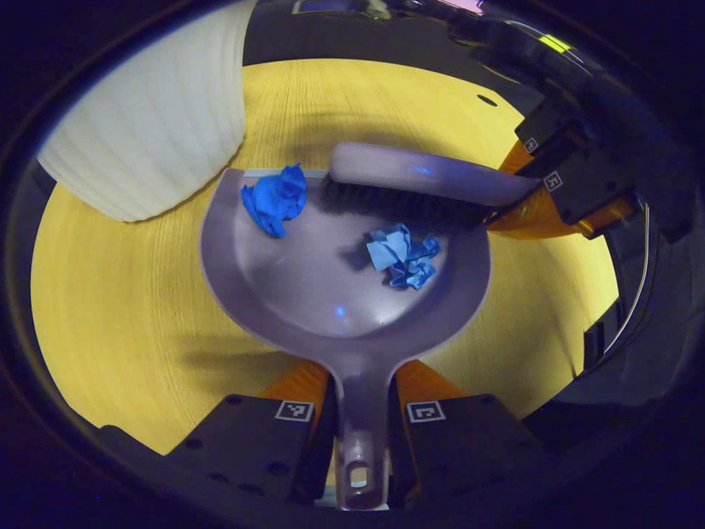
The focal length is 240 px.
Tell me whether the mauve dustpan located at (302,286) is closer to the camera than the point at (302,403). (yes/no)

no

